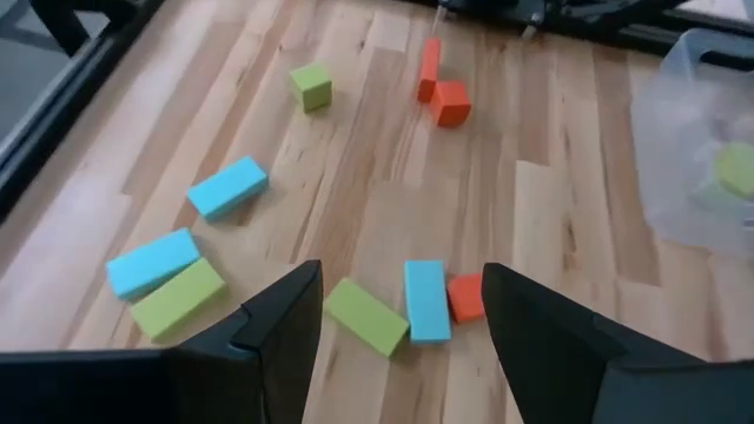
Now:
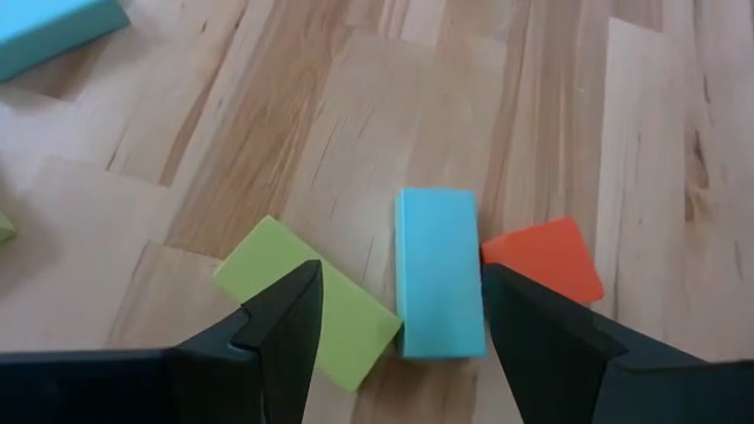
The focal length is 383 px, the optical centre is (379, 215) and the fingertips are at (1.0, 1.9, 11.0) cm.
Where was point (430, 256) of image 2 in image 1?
[421, 292]
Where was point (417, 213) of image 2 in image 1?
[414, 272]
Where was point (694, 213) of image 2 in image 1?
[568, 266]
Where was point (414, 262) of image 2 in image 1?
[413, 296]
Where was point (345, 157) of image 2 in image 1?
[378, 246]
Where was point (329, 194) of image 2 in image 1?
[372, 265]
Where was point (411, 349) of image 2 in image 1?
[414, 337]
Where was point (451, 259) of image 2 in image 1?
[431, 294]
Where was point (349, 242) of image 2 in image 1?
[383, 287]
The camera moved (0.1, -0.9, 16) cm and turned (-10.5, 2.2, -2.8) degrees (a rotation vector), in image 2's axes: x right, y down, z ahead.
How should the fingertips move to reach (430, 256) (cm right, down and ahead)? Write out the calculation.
In image 1: (421, 292)
Lens distortion: small
Without the rotation = (421, 292) rotated by (10.5, -2.2, 2.8) degrees = (403, 222)
Disparity in y = 222 − 256 = -34 px
Pixels from centre = 222 − 215 = 7 px
Depth = (focal length × move down − pixels from centre × move ahead) ÷ disparity = (383 × (-0.9) − 7 × 16) ÷ (-34) = (-344.7 − 112) ÷ (-34) = -456.7 ÷ (-34) = 13.4 cm
Right of the camera = (x − centre x) × depth ÷ focal length = (430 − 379) × 13.4 ÷ 383 = 1.8 cm
Down from the camera = (y − centre y) × depth ÷ focal length = (256 − 215) × 13.4 ÷ 383 = 1.4 cm
Offset = (right, down, depth) − fingertips = (1.8, 1.4, 13.4) − (1.0, 1.9, 11.0) = (0.8, -0.5, 2.4) cm
Is that point where the fingertips would close? no
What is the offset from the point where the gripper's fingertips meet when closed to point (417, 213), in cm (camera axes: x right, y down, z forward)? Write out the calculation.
In image 1: (414, 272)
Lens distortion: small
Without the rotation = (414, 272) rotated by (10.5, -2.2, 2.8) degrees = (398, 203)
Disparity in x = 398 − 417 = -19 px
Pixels from centre = 398 − 379 = 19 px
Depth = (focal length × move right − pixels from centre × move ahead) ÷ disparity = (383 × 0.1 − 19 × 16) ÷ (-19) = (38.3 − 304) ÷ (-19) = -265.7 ÷ (-19) = 14.0 cm
Right of the camera = (x − centre x) × depth ÷ focal length = (417 − 379) × 14.0 ÷ 383 = 1.4 cm
Down from the camera = (y − centre y) × depth ÷ focal length = (213 − 215) × 14.0 ÷ 383 = -0.1 cm
Offset = (right, down, depth) − fingertips = (1.4, -0.1, 14.0) − (1.0, 1.9, 11.0) = (0.4, -2.0, 3.0) cm
Is that point where the fingertips would close? no
